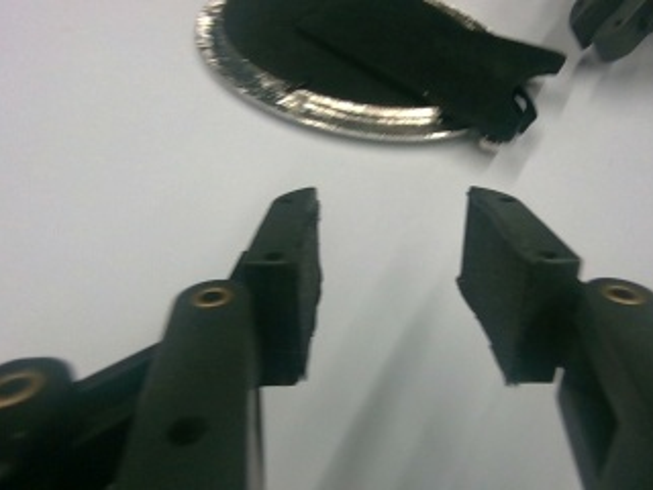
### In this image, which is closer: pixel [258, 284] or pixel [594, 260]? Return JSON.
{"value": "pixel [258, 284]"}

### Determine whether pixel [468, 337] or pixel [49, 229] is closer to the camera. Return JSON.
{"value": "pixel [468, 337]"}

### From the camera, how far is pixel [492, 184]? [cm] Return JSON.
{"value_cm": 18.1}

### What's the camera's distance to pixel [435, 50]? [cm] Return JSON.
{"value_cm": 21.4}

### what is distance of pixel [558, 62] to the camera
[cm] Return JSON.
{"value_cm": 20.4}

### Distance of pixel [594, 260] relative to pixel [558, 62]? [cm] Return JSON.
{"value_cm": 10.5}

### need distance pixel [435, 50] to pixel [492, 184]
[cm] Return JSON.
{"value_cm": 7.9}

